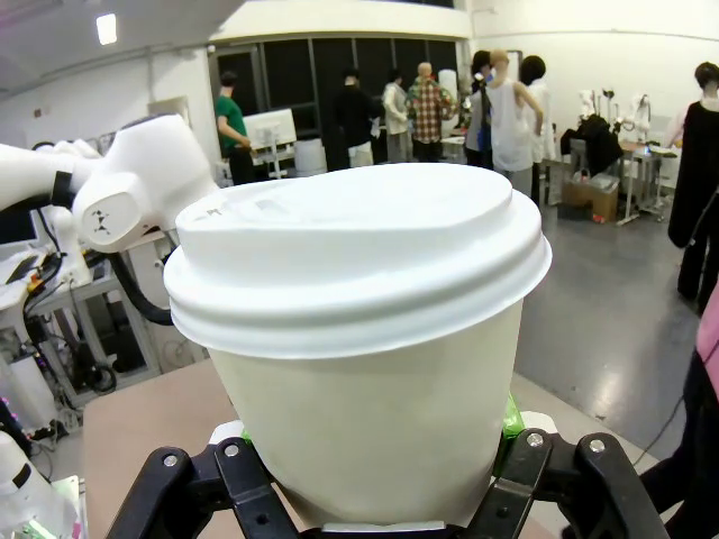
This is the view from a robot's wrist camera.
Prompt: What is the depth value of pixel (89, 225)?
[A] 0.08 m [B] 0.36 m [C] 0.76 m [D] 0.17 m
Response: [B] 0.36 m

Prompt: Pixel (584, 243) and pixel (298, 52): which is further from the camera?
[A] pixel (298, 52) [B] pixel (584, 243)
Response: [A] pixel (298, 52)

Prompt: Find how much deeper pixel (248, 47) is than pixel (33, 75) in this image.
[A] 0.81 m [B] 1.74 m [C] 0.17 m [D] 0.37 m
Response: [B] 1.74 m

